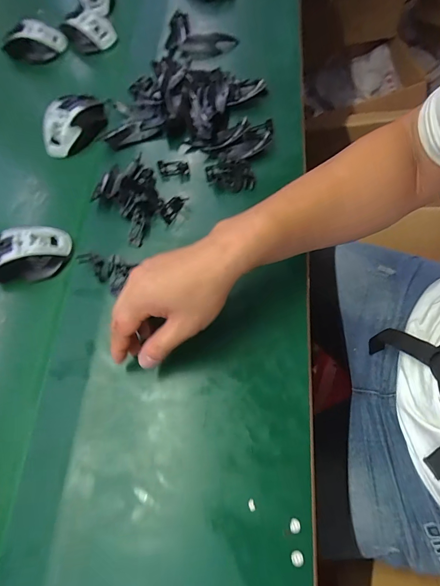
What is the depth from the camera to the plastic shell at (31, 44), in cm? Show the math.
Edge pixels: (3, 42), (68, 42)
Real size parallel to the image plane: about 11.5 cm
Apparent size = 68 - 3 = 65 px
Focal length: about 340 px
Distance from the camera = focal length * real size / apparent size = 340 * 11.5 / 65 = 60.2 cm
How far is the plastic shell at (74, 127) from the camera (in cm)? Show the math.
Edge pixels: (42, 126), (106, 126)
Real size parallel to the image plane: about 9.9 cm
Apparent size = 106 - 42 = 64 px
Distance from the camera = focal length * real size / apparent size = 340 * 9.9 / 64 = 52.6 cm
